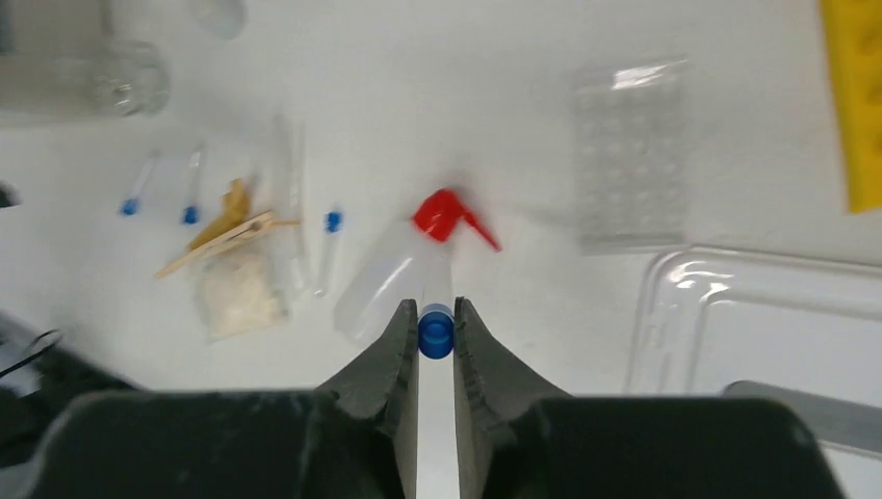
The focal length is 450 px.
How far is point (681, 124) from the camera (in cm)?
32.9
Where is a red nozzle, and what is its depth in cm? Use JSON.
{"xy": [442, 210], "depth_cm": 35.4}
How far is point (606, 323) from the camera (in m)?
0.36
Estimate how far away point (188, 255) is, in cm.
47.9
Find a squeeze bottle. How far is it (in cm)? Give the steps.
Location: (412, 250)
Opposite edges: (381, 237), (423, 294)
Size in the image = sqrt((423 - 381)^2 + (294 - 237)^2) = 71 px
True size ≈ 5.8 cm
Distance from the camera = focal length * true size / size in the image = 450 * 5.8 / 71 = 36.8 cm
